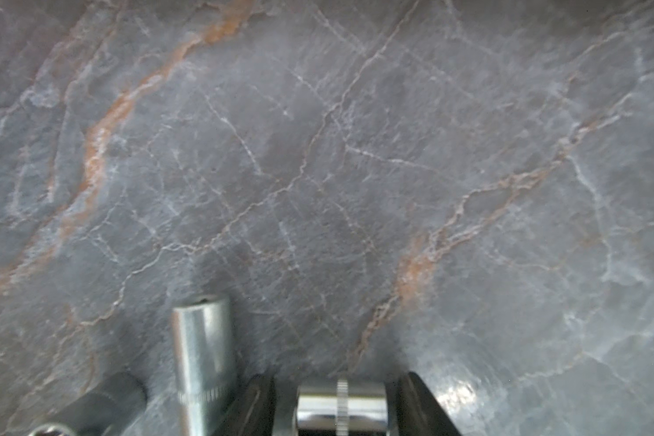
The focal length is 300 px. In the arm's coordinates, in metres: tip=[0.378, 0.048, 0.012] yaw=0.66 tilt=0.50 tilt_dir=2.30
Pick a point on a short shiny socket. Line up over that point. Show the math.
Short shiny socket: pixel (341, 418)
Going straight down, the gripper lands at: (336, 389)
Offset right in the image ≈ 0.002 m
Offset up in the image ≈ -0.001 m
Image right, in the arm's axes = (cos(yaw), sin(yaw)) = (cos(0.66), sin(0.66)) = (0.790, 0.613)
Image up, in the arm's axes = (-sin(yaw), cos(yaw)) = (-0.613, 0.790)
Move = offset right × image right + offset up × image up = 0.002 × (0.790, 0.613) + (-0.001) × (-0.613, 0.790) = (0.002, 0.000) m
New position = tip + move = (0.378, 0.048) + (0.002, 0.000) = (0.380, 0.048) m
Length of the move = √(0.002² + 0.000²) = 0.002 m
Lined up to begin with (within 0.02 m)? 0.002 < 0.02, so yes
